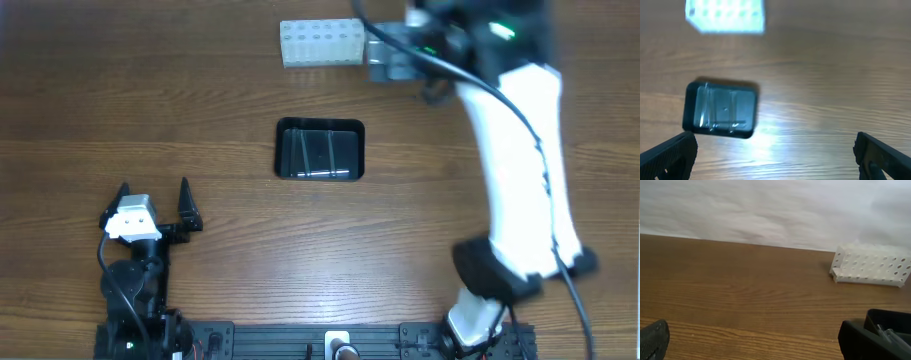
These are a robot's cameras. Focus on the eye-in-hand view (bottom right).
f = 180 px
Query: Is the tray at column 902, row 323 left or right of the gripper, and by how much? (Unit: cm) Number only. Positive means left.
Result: -26.5
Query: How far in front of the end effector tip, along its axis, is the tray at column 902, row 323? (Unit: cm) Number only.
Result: 18.6
